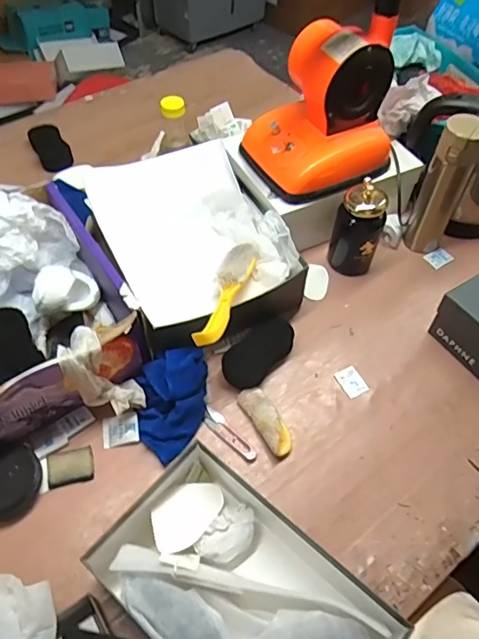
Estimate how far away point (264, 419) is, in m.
0.694
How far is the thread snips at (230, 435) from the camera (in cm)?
69.9
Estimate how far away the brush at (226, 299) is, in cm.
71.3
